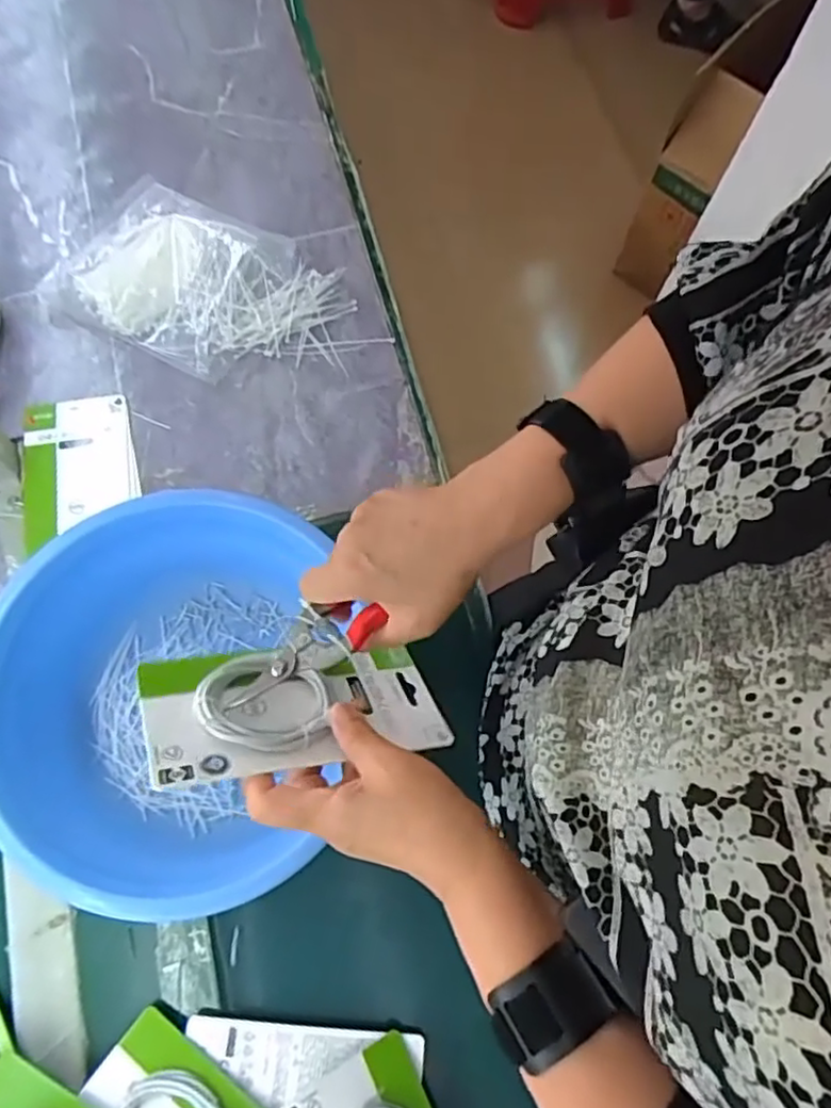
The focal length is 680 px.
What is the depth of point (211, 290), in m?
0.709
